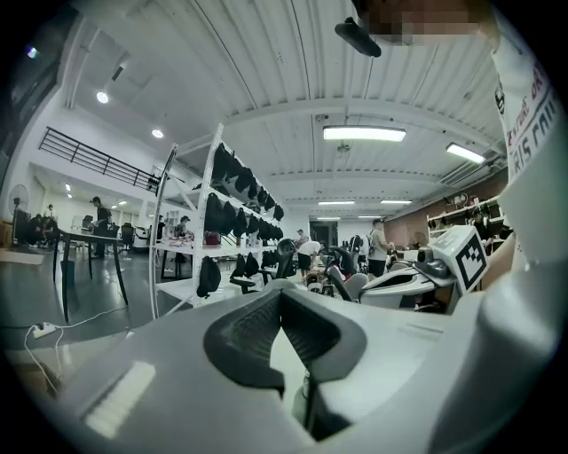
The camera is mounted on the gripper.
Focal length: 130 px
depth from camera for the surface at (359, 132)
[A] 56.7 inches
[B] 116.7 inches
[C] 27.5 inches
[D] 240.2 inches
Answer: A
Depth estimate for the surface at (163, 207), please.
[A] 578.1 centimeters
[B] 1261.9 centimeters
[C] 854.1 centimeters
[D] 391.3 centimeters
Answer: D
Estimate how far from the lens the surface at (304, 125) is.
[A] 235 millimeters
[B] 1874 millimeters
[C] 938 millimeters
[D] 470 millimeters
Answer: B
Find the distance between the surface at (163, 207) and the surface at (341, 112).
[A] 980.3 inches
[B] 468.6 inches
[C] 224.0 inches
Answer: C
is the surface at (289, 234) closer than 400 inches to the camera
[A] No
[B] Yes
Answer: B
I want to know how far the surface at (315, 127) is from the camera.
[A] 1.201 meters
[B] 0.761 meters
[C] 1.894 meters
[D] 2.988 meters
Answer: C
